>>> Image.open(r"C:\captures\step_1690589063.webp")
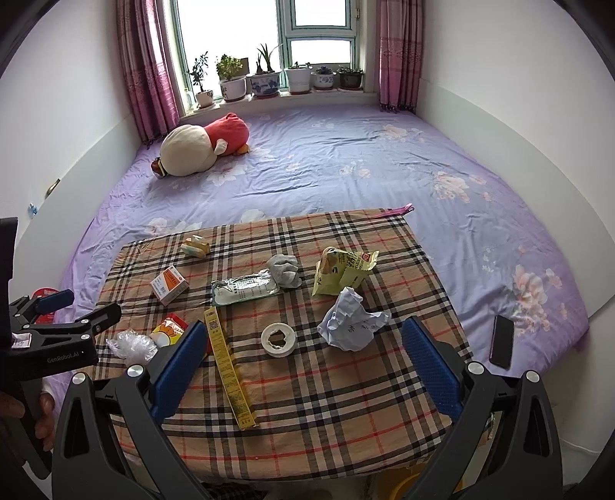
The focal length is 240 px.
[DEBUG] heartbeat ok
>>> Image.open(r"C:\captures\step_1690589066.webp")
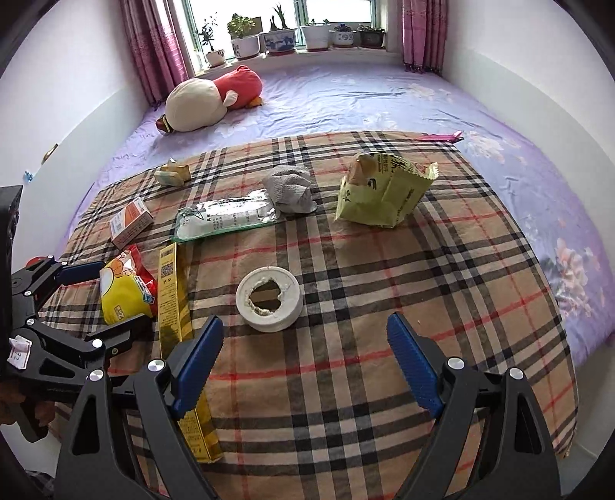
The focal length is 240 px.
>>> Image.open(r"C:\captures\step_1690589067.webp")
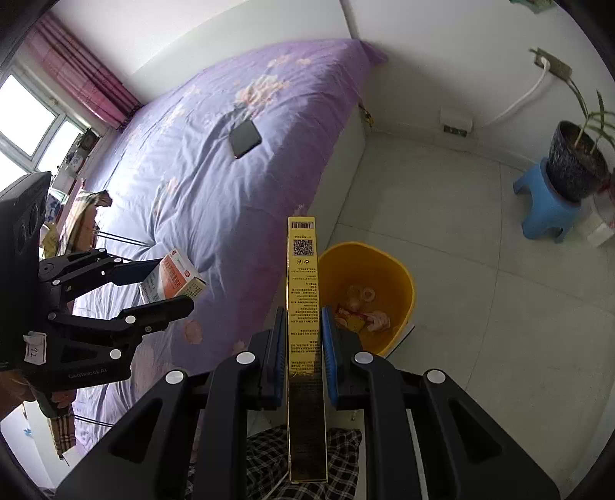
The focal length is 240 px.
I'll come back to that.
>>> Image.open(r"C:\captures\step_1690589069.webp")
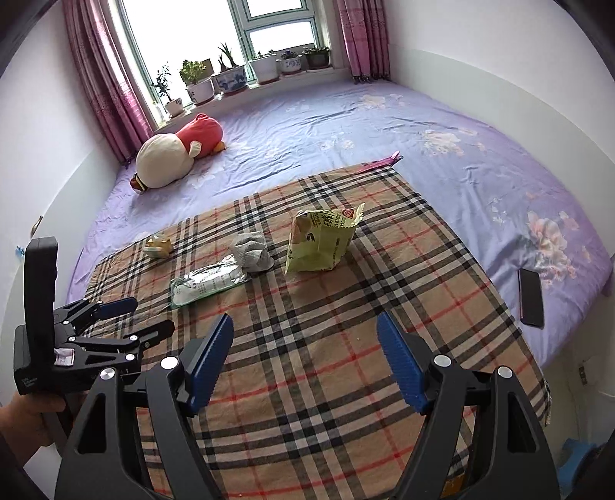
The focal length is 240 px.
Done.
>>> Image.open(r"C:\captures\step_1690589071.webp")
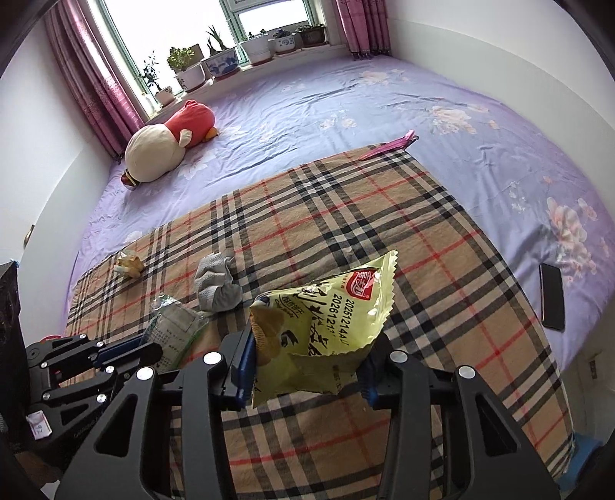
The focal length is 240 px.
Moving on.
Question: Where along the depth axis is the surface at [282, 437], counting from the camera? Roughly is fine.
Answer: Approximately 11 centimetres.

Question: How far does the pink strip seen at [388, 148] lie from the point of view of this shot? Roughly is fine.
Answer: Around 25 centimetres.

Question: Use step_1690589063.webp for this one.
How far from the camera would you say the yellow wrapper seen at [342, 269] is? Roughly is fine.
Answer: The yellow wrapper seen at [342, 269] sits about 30 centimetres away.

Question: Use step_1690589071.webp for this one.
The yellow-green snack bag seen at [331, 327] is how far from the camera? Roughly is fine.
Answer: 9 centimetres or so.

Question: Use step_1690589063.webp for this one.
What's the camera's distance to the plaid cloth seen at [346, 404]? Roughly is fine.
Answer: The camera is 20 centimetres from the plaid cloth seen at [346, 404].

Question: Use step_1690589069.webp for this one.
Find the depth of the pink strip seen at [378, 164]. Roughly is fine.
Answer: Maybe 33 centimetres.

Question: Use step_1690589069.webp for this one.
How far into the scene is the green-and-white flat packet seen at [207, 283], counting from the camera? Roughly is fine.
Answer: That's 23 centimetres.

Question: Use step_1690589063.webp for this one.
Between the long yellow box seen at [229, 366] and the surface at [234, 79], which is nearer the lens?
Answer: Going with the long yellow box seen at [229, 366].

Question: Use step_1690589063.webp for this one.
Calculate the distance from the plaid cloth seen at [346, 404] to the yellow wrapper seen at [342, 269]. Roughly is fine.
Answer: About 16 centimetres.

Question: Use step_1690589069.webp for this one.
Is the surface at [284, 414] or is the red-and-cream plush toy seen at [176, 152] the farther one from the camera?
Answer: Farther: the red-and-cream plush toy seen at [176, 152]

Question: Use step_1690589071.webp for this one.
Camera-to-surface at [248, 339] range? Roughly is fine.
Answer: 9 centimetres from the camera.

